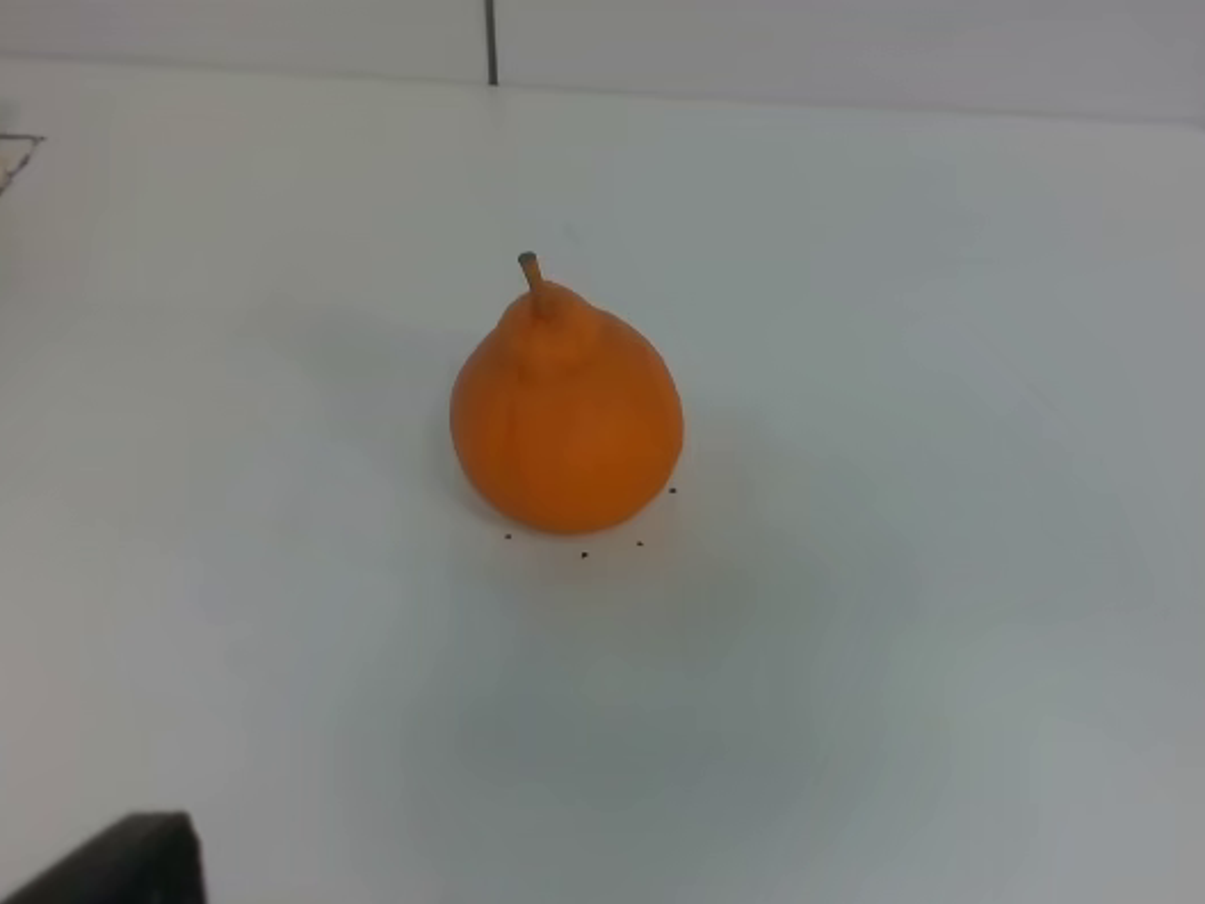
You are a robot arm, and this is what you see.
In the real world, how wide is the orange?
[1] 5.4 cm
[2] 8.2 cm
2
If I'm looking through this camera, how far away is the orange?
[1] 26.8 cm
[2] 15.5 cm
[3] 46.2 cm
3
